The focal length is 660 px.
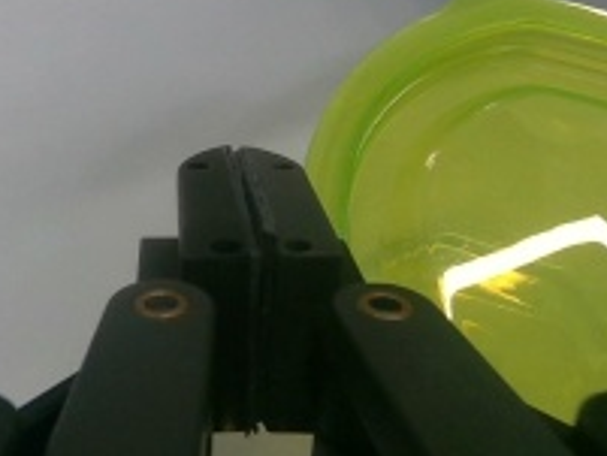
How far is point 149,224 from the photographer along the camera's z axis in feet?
0.54

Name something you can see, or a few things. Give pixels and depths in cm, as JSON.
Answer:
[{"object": "lid", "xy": [593, 267], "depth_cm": 17.9}]

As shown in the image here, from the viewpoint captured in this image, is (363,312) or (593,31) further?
(593,31)

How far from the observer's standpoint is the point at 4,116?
0.17 m

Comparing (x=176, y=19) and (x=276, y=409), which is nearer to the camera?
(x=276, y=409)

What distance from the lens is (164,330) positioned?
7.2 cm

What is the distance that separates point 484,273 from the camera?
172mm

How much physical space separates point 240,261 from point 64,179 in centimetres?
9.9

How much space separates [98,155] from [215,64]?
1.86 inches

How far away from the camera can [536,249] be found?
0.581ft

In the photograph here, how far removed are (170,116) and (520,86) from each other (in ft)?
0.31

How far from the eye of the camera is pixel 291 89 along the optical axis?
0.639 feet

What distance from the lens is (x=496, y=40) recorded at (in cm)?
17.7

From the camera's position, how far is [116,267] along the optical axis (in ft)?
0.52

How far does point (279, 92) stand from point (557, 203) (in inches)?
3.15

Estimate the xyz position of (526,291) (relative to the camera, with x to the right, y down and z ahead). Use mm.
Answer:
(53, 15, 172)

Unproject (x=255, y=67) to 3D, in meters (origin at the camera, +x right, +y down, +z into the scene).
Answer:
(-0.015, -0.048, 0.197)
